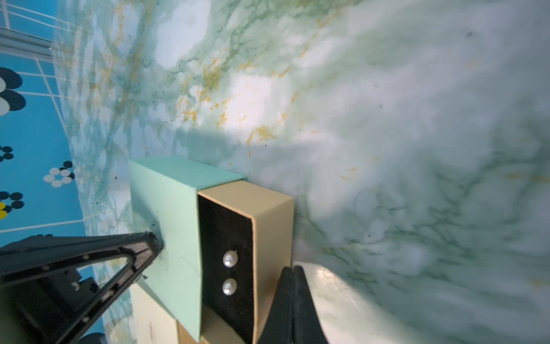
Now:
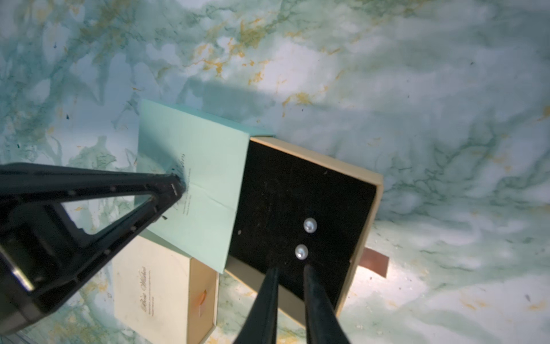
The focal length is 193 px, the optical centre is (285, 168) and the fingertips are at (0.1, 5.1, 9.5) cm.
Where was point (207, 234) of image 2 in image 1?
[182, 295]
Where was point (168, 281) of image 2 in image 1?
[165, 340]
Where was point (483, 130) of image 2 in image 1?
[519, 136]
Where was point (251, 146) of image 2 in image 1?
[200, 199]
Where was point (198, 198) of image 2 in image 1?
[172, 254]
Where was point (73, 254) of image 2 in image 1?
[63, 320]
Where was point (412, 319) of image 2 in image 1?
out of view
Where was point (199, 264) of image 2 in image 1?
[181, 327]
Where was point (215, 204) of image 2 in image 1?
[184, 262]
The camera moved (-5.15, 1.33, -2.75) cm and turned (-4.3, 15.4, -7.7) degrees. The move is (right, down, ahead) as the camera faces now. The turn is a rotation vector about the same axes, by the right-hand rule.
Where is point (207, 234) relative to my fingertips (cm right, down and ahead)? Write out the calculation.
Match in image 1: (182, 295)
Lens distortion: small
Corrected for the turn = (182, 295) rotated by (4.3, -15.4, 7.7) degrees = (90, 279)
Disparity in x = 90 - 207 = -117 px
Pixels from centre = 90 - 285 = -195 px
Depth = (focal length * move right - pixels from centre * move ahead) / disparity = (193 * (-5.15) - (-195) * (-2.75)) / (-117) = (-993.95 - 536.25) / (-117) = -1530.2 / (-117) = 13.1 cm
Right of the camera: about -5.3 cm
Down from the camera: about 4.2 cm
Offset = (right, down, depth) - fingertips = (-5.3, 4.2, 13.1) - (0.1, 5.1, 9.5) = (-5.4, -0.9, 3.6) cm
Between the fingers? no
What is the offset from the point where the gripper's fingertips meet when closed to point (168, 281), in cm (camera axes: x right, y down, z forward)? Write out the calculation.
Match in image 1: (165, 340)
Lens distortion: small
Corrected for the turn = (165, 340) rotated by (4.3, -15.4, 7.7) degrees = (61, 331)
Disparity in x = 61 - 168 = -107 px
Pixels from centre = 61 - 285 = -224 px
Depth = (focal length * move right - pixels from centre * move ahead) / disparity = (193 * (-5.15) - (-224) * (-2.75)) / (-107) = (-993.95 - 616) / (-107) = -1609.95 / (-107) = 15.0 cm
Right of the camera: about -9.2 cm
Down from the camera: about 8.2 cm
Offset = (right, down, depth) - fingertips = (-9.2, 8.2, 15.0) - (0.1, 5.1, 9.5) = (-9.3, 3.1, 5.5) cm
Between the fingers? no
